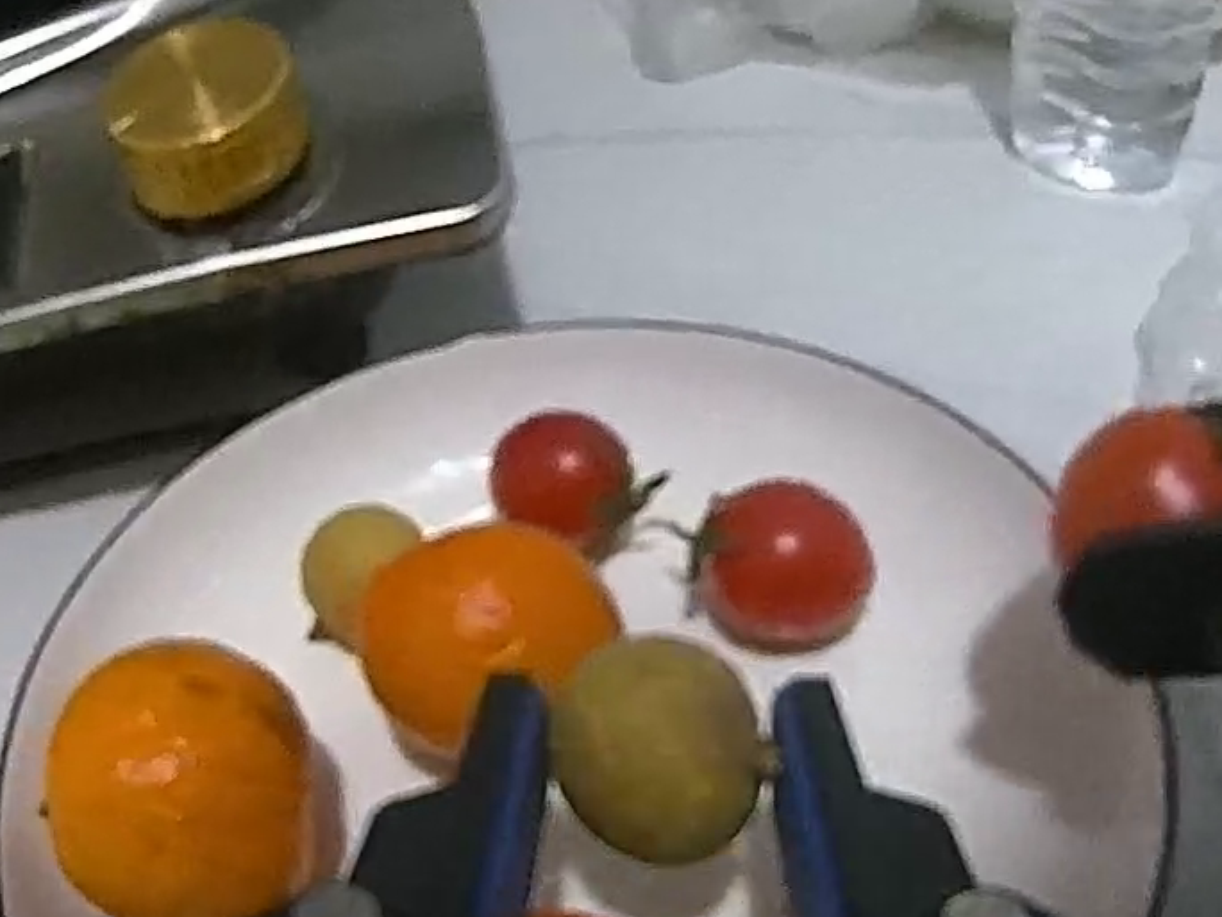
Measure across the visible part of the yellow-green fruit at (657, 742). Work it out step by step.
Actual size ≈ 2.5 cm
Edges: (657, 637), (657, 864)
Apparent size = 864 − 637 = 227 px
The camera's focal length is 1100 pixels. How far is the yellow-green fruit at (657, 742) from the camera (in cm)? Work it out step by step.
Depth = focal length × actual size ÷ apparent size = 1100 × 2.5 ÷ 227 = 12.1 cm
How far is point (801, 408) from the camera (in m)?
0.204
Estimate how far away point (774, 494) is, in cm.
17.9
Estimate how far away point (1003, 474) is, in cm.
18.1
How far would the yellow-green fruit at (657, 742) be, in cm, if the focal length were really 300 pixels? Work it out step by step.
Depth = focal length × actual size ÷ apparent size = 300 × 2.5 ÷ 227 = 3.3 cm
